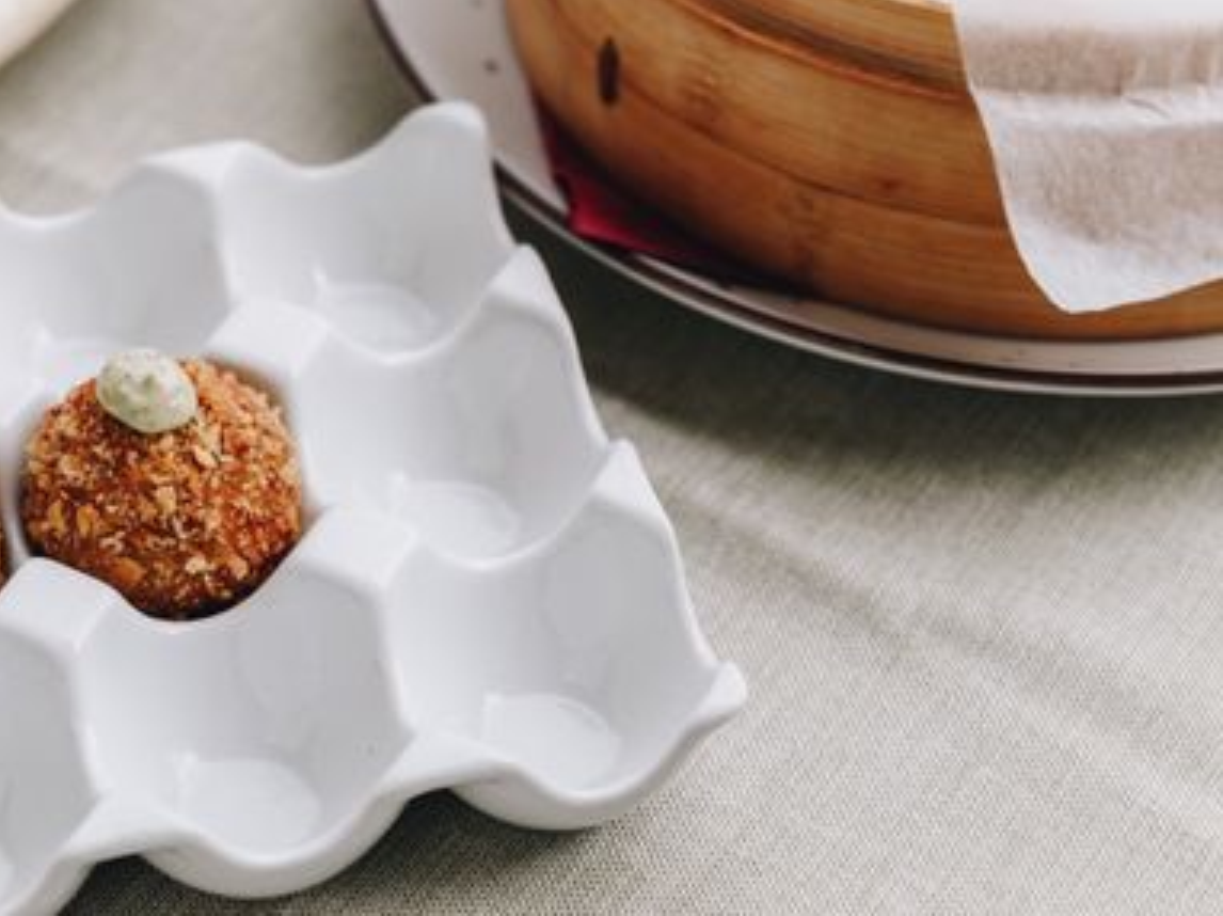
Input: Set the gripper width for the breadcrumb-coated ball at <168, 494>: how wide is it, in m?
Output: 0.046
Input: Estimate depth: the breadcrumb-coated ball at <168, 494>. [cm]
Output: 65.0
